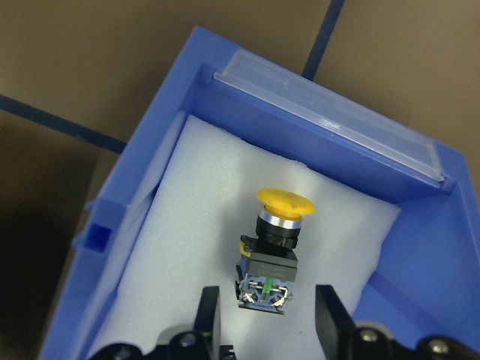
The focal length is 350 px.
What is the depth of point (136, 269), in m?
0.25
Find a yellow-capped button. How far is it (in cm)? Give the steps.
Position in the image: (283, 204)
Endpoints: (257, 197), (314, 211)
Span in the image = √((314 − 257)² + (211 − 197)²) = 59 px
Actual span ≈ 3.8 cm
Depth = focal length × actual span ÷ span in the image = 350 × 3.8 ÷ 59 = 22.5 cm
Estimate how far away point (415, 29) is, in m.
0.27
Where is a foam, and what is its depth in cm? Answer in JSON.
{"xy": [205, 204], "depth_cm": 24.5}
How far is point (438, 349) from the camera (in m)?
0.10
